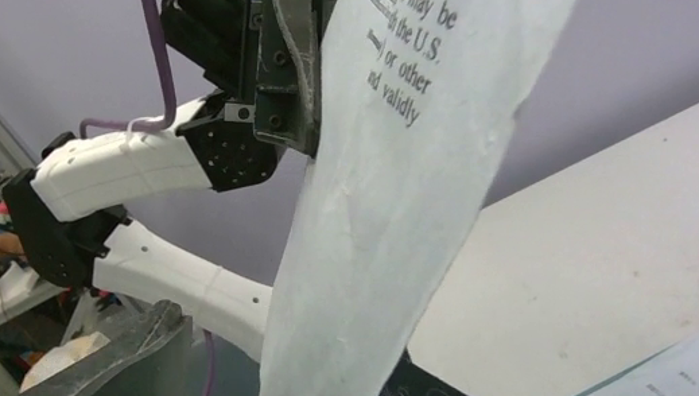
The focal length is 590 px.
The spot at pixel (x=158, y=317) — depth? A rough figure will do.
Maybe 12 cm.
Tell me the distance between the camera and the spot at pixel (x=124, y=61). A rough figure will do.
67 cm, roughly.
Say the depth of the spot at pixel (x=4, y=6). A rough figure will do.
It's about 62 cm away.
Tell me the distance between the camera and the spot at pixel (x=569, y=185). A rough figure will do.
It's about 80 cm away.
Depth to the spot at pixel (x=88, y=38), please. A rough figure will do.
Close to 65 cm.
